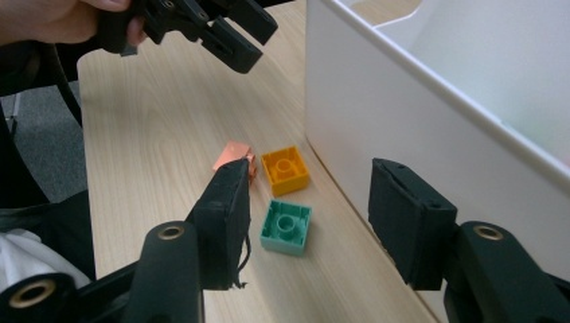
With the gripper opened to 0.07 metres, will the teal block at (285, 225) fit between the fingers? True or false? True
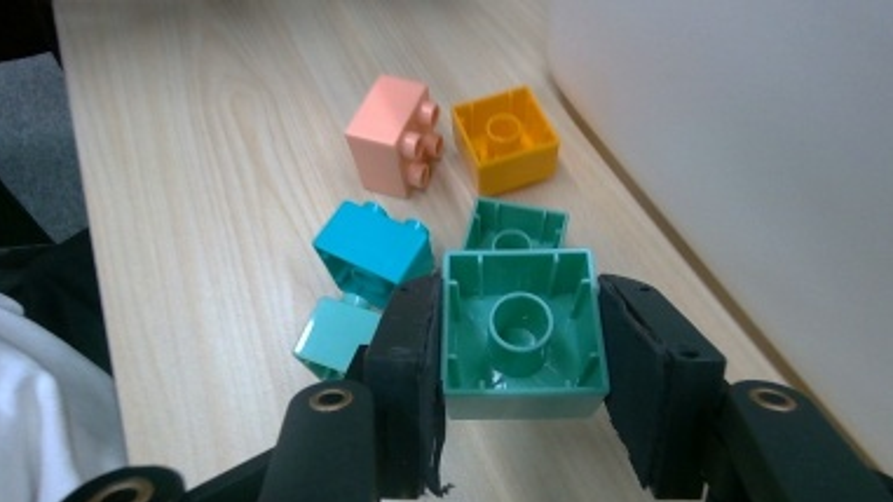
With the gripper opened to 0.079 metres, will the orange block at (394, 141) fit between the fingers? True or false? True
